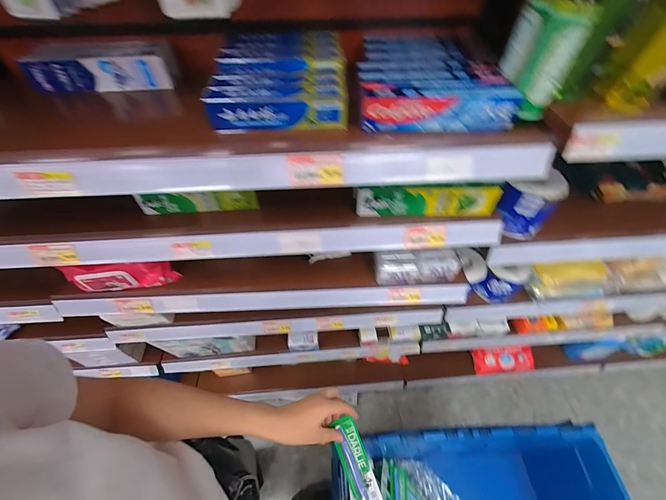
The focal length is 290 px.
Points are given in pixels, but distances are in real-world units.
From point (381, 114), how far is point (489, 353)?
1.211m

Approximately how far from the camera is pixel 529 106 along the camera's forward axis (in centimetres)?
38.4

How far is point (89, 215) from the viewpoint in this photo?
520 millimetres

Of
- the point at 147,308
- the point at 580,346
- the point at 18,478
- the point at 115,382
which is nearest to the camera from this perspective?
the point at 18,478

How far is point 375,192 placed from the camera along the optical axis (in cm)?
48.2

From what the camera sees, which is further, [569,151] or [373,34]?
[373,34]

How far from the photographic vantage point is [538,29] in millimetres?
353

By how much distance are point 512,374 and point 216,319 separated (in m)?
1.266

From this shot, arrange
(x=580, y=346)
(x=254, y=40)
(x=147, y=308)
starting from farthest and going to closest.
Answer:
(x=580, y=346) → (x=147, y=308) → (x=254, y=40)

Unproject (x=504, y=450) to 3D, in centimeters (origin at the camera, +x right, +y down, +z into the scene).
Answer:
(47.2, 55.2, 79.2)

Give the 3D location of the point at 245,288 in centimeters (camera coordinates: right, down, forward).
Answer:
(-18.6, 8.2, 61.0)

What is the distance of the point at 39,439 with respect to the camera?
0.657 feet

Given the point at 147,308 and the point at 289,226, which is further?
the point at 147,308

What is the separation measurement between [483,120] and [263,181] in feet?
1.008

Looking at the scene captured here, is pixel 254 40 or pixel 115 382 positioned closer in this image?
pixel 115 382

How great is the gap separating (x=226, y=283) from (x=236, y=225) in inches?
7.25

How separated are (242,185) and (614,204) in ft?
2.501

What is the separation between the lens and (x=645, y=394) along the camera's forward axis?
1.337 metres

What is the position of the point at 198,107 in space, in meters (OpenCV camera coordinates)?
(-0.219, -0.231, 0.467)

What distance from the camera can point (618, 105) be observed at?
0.397 m

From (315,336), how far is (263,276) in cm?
42.5

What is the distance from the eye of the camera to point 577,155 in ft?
1.242

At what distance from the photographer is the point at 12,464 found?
18.0 centimetres
